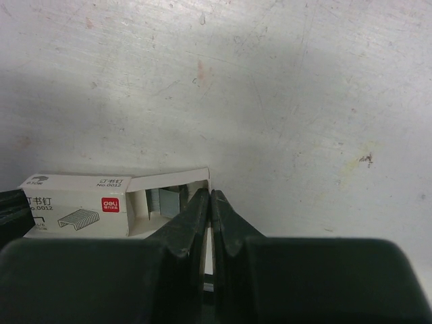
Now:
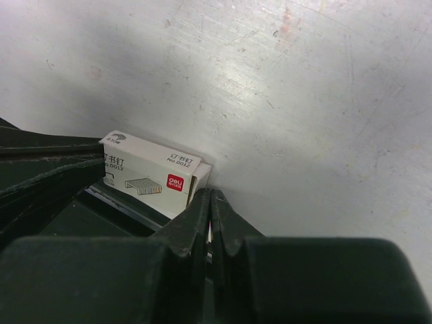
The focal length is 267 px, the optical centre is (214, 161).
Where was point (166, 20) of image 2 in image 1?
[91, 82]
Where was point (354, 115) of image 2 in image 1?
[270, 132]
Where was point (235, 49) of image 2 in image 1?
[162, 98]
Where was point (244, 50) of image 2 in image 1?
[170, 97]
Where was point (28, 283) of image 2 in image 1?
on the gripper
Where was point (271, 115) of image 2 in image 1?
[206, 145]
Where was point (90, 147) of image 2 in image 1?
moved
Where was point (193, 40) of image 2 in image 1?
[122, 96]
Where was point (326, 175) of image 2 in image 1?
[261, 182]
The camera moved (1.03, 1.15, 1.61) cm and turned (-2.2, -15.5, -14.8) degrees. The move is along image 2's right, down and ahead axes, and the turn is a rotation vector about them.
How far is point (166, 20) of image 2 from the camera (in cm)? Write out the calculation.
In image 1: (91, 82)
Lens distortion: small
Without the rotation = (91, 82) rotated by (2.2, 15.5, 14.8) degrees = (192, 58)
Shift in y = 58 - 20 = 38 px
Pixels from centre = 58 - 161 = -103 px
Depth = (focal length * move down - pixels from centre * move ahead) / shift = (267 * 1.15 - (-103) * 1.61) / 38 = (307.05 - (-165.83)) / 38 = 472.88 / 38 = 12.4 cm
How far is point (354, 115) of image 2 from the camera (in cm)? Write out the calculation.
In image 1: (270, 132)
Lens distortion: small
Without the rotation = (270, 132) rotated by (2.2, 15.5, 14.8) degrees = (360, 145)
Shift in y = 145 - 115 = 30 px
Pixels from centre = 145 - 161 = -16 px
Depth = (focal length * move down - pixels from centre * move ahead) / shift = (267 * 1.15 - (-16) * 1.61) / 30 = (307.05 - (-25.76)) / 30 = 332.81 / 30 = 11.1 cm
